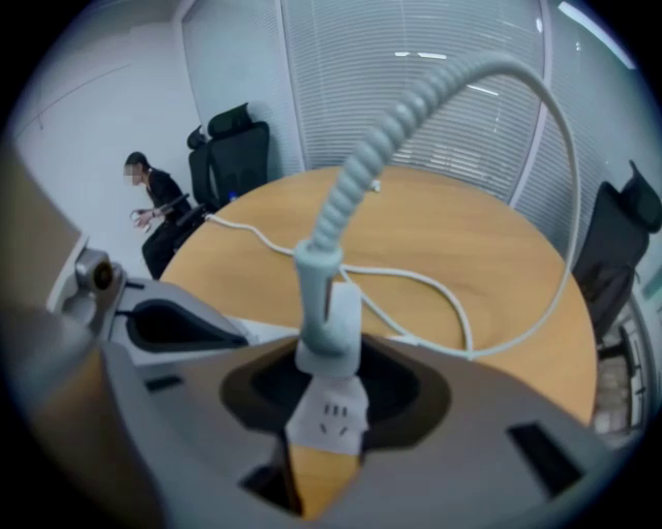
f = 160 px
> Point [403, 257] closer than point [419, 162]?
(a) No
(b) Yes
(b) Yes
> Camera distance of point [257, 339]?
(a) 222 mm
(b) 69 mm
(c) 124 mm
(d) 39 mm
(c) 124 mm
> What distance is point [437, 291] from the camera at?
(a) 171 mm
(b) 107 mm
(a) 171 mm
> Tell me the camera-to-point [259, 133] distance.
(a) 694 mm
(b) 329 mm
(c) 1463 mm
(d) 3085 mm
(a) 694 mm
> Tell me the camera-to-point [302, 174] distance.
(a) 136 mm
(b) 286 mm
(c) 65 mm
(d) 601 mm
(d) 601 mm
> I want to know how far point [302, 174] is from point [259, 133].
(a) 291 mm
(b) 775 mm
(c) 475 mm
(c) 475 mm
